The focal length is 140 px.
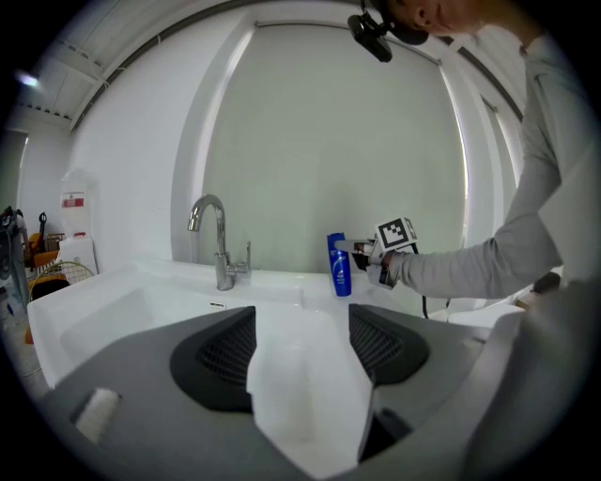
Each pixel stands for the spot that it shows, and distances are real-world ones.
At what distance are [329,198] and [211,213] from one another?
497 mm

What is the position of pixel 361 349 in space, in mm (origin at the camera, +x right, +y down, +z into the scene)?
(36, 68, 71)

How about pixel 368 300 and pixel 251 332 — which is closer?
pixel 251 332

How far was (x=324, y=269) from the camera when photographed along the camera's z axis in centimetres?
57.5

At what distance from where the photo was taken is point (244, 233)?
0.56 metres

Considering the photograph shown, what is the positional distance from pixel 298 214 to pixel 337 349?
45.5 centimetres

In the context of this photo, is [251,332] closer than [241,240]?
Yes

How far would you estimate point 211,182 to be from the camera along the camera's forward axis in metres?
0.53

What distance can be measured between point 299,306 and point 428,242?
0.70 metres

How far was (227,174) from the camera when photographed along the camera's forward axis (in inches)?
20.72

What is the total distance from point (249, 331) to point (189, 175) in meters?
0.65

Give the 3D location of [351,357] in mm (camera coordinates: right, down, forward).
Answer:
(88, 213, 202)

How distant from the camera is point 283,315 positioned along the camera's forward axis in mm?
336

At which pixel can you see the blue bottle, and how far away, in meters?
[339,266], 0.361 meters

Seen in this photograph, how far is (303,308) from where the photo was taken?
0.34 metres

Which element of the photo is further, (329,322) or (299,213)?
(299,213)

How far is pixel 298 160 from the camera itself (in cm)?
52.3

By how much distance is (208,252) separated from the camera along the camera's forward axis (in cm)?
55.9
